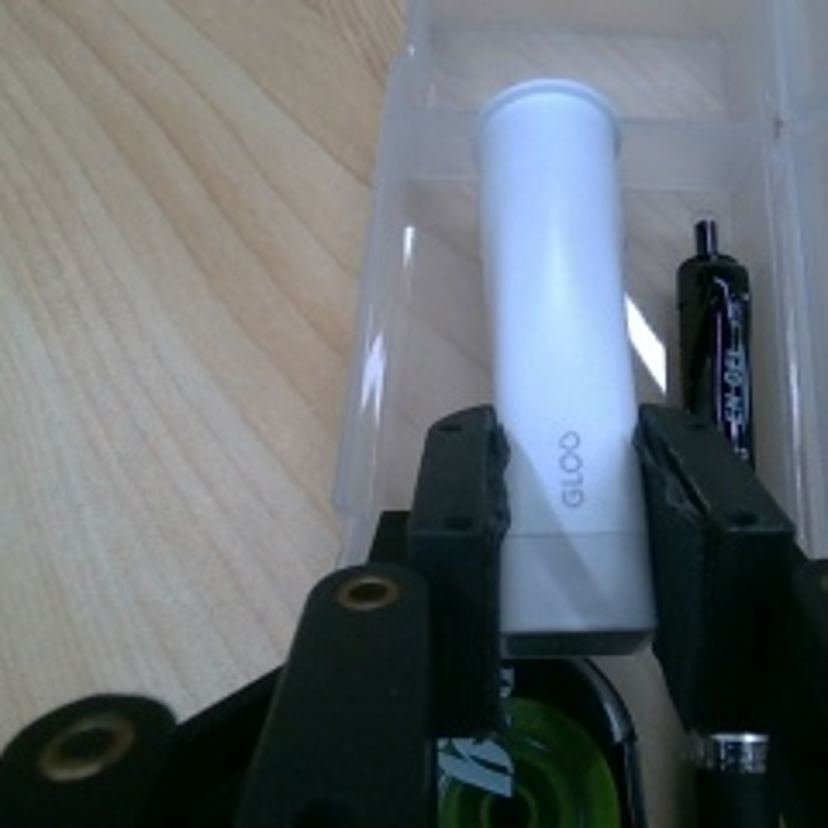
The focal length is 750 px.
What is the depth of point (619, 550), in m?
0.083
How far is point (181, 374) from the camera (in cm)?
14.1
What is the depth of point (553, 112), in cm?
9.5
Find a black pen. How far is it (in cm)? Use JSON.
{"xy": [715, 357], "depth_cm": 12.8}
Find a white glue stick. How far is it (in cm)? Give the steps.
Location: (553, 291)
Edge pixels: (549, 80), (579, 651)
Span in pixels = √((579 - 549)² + (651 - 80)²) = 572 px
Actual span ≈ 7.0 cm
Depth = focal length · actual span / span in pixels = 750 · 7.0 / 572 = 9.2 cm
